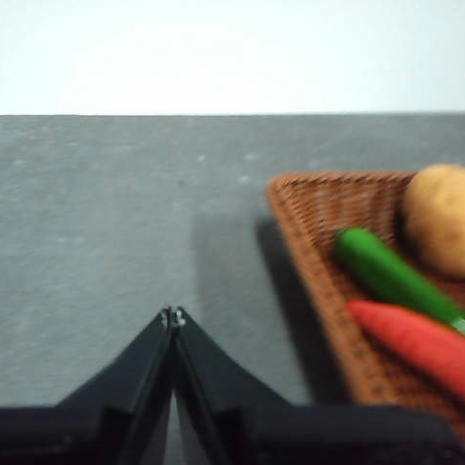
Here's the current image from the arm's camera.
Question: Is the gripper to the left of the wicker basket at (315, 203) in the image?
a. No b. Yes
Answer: b

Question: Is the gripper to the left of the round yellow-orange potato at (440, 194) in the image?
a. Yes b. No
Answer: a

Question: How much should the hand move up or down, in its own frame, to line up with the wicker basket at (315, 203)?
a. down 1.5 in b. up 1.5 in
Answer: a

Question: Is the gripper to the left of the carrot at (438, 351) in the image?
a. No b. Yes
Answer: b

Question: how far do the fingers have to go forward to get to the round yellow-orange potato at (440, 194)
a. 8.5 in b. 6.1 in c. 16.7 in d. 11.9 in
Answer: a

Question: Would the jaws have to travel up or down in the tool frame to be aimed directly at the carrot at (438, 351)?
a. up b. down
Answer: b

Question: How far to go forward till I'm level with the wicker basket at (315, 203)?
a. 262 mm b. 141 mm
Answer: a

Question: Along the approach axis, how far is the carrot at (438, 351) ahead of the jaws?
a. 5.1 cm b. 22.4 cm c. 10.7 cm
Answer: c

